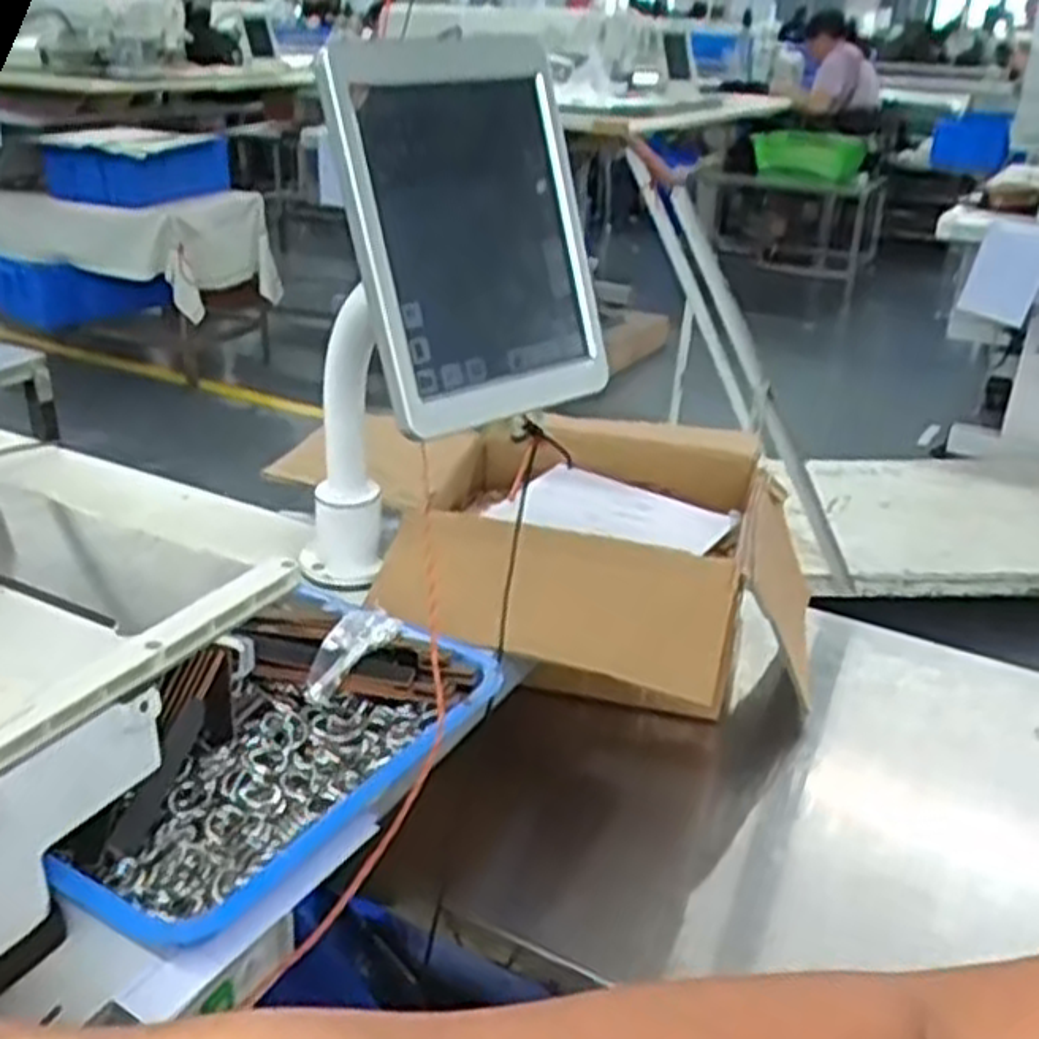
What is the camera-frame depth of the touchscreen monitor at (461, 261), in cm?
61.0
